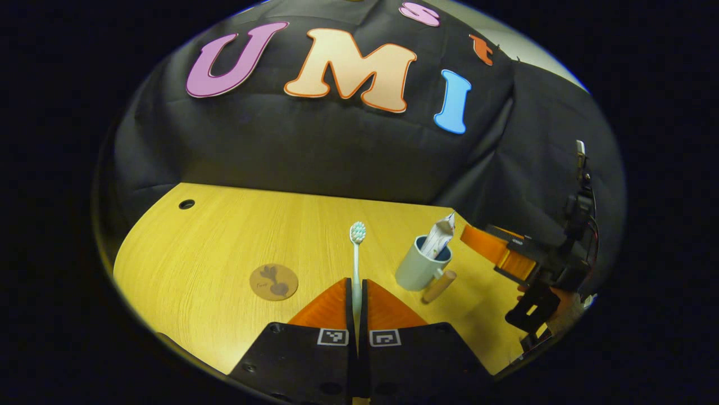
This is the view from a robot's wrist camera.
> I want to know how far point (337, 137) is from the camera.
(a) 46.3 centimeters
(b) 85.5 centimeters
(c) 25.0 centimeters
a
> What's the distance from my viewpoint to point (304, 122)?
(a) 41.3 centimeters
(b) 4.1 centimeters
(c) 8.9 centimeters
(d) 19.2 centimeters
a
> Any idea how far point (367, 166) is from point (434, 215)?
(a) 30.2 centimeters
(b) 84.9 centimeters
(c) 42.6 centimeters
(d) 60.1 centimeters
a
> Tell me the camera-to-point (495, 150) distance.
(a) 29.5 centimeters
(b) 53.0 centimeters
b
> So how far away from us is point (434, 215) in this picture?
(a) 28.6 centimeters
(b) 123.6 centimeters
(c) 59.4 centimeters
c
